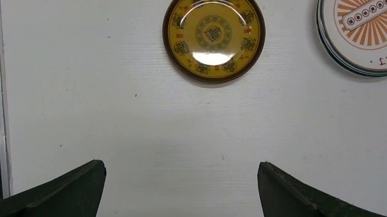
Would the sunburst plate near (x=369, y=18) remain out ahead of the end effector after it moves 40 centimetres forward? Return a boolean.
false
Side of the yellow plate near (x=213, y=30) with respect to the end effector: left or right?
right
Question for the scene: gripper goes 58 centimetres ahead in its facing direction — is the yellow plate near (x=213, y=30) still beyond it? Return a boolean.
false
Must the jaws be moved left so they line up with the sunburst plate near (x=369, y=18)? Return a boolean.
false
